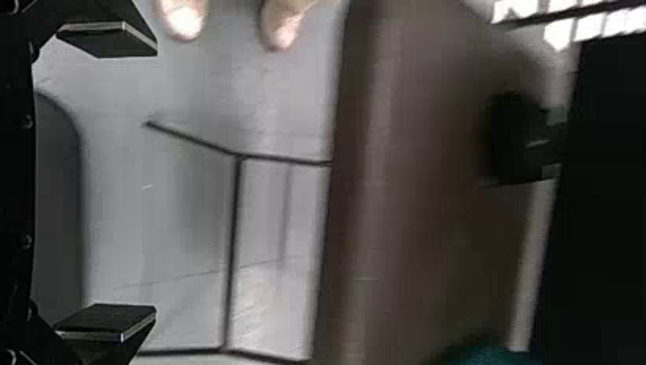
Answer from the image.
[request] Which of the two, the spot at (125,192) or the spot at (44,261), is further from the camera? Answer in a sentence.
[reply] Between the spot at (44,261) and the spot at (125,192), the one that lies farther from the camera is the spot at (125,192).
[request] How far does the camera sit from the spot at (303,197)? Answer in a sentence.
[reply] The distance from the camera to the spot at (303,197) comes out to 111.5 cm.
[request] depth from camera for the spot at (260,191)
Answer in a sentence.
[reply] Measured from the camera, the spot at (260,191) is 100.6 cm away.
[request] What distance separates the spot at (397,247) from the camera? Answer in a sentence.
[reply] The camera sees the spot at (397,247) at a depth of 21.3 cm.
[request] Please compute the straight-line distance between the spot at (85,85) and the spot at (303,197). Answer in a sentence.
[reply] The distance from the spot at (85,85) to the spot at (303,197) is 64.8 cm.
